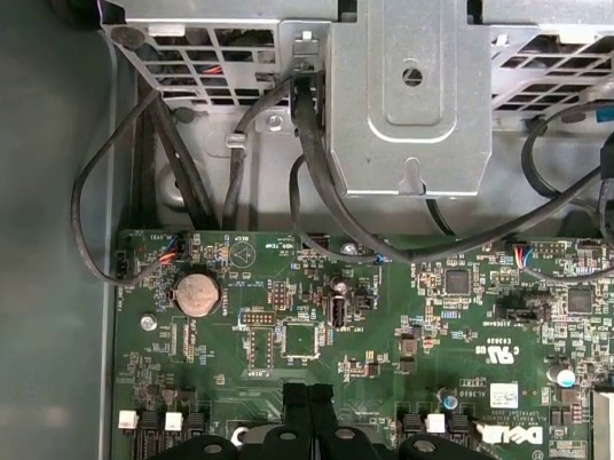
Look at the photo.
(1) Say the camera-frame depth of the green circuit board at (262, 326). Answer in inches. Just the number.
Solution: 8.5
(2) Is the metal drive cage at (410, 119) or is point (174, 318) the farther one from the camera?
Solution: point (174, 318)
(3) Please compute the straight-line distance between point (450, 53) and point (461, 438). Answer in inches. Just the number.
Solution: 6.3
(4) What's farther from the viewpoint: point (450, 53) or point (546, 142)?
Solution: point (546, 142)
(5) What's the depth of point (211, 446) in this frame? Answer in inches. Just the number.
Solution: 4.2
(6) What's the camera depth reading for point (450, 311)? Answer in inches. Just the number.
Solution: 8.6
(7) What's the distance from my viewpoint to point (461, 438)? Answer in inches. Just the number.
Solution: 8.0
